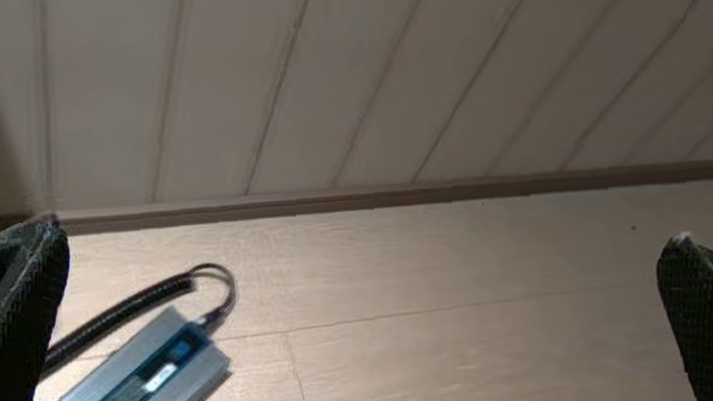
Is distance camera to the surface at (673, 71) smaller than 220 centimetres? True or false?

True

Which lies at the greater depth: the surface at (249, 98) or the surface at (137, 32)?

The surface at (249, 98), I'd say.

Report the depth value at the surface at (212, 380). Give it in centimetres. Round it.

It's about 90 centimetres away.

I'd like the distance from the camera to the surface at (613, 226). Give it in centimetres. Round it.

Close to 125 centimetres.

